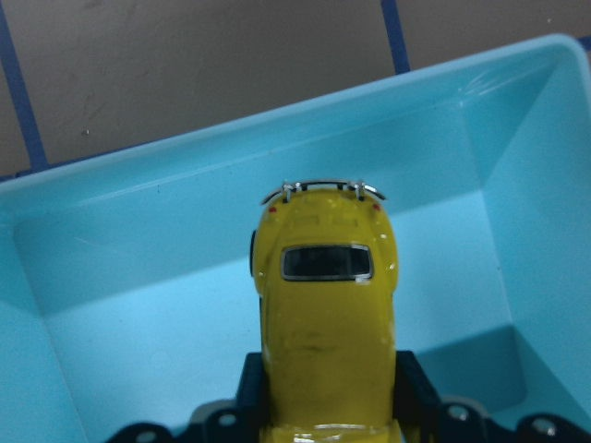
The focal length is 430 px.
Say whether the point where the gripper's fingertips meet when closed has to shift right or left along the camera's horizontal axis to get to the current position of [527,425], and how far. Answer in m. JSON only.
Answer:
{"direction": "right", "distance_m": 0.044}

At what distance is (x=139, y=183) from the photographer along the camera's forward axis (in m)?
0.262

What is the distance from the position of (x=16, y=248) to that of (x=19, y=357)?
0.216ft

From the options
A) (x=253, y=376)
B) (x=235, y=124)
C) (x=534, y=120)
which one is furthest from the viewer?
(x=534, y=120)

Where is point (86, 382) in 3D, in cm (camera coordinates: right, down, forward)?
(-13.9, 10.6, 28.2)

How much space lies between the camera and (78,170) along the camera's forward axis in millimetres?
179

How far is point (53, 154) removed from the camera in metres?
0.267

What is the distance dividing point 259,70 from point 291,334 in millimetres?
194

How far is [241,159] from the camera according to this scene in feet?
0.888

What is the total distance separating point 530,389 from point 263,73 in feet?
0.928

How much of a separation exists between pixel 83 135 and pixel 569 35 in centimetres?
32.7

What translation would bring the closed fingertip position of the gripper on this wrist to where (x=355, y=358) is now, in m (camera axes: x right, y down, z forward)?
(0.006, -0.015, -0.028)

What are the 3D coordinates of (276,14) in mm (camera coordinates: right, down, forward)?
(-13, -132, 273)

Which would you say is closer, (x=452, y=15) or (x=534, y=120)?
(x=534, y=120)

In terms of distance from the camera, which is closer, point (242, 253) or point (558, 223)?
point (558, 223)

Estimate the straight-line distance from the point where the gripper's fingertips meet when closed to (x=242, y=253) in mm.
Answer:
132

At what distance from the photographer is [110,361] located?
0.281m

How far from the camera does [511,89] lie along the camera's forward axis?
0.230m

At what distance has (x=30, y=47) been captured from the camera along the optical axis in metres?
0.263

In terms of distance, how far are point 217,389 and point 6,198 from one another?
0.174 metres

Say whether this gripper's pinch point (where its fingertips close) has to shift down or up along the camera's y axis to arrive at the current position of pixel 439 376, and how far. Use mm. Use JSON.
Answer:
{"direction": "down", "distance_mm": 51}

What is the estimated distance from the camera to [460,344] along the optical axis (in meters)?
0.299

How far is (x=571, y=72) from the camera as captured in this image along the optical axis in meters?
0.190

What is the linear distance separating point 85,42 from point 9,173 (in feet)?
0.307

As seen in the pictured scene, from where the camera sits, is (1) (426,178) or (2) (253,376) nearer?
(2) (253,376)

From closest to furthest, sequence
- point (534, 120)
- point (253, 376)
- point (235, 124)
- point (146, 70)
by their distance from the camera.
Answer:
point (253, 376), point (235, 124), point (534, 120), point (146, 70)

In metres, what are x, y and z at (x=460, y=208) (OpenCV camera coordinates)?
(0.109, -0.009, 0.288)
